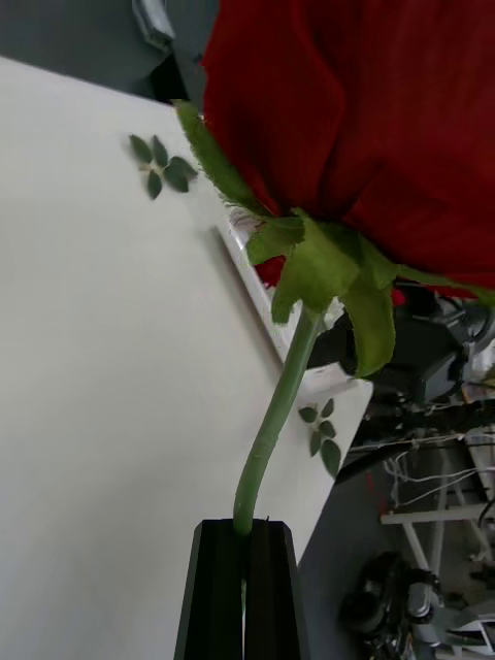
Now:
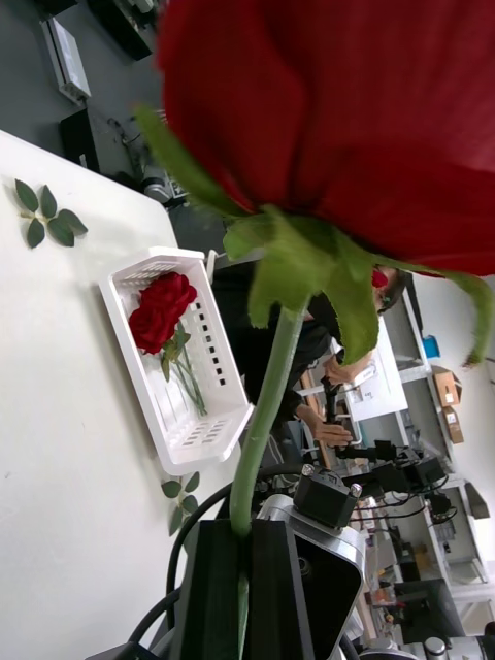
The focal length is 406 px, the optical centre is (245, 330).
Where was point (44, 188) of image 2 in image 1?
[154, 138]
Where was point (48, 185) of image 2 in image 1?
[157, 134]
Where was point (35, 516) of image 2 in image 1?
[195, 438]
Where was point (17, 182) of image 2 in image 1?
[130, 137]
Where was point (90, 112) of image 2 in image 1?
[177, 57]
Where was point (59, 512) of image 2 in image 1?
[213, 434]
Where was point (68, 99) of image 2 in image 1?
[155, 48]
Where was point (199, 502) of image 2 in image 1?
[335, 428]
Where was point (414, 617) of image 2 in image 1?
out of view
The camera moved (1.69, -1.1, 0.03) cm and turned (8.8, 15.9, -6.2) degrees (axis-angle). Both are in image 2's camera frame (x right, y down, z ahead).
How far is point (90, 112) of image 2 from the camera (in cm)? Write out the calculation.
Match in image 1: (177, 57)
Lens distortion: small
Without the rotation = (177, 57) rotated by (-8.8, -15.9, 6.2) degrees = (92, 112)
Disparity in x = 92 - 90 = 2 px, too small to triangulate
Estimated depth ≈ 210.6 cm
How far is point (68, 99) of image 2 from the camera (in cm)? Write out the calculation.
Match in image 1: (155, 48)
Lens distortion: small
Without the rotation = (155, 48) rotated by (-8.8, -15.9, 6.2) degrees = (70, 98)
Disparity in x = 70 - 68 = 2 px, too small to triangulate
Estimated depth ≈ 224.4 cm
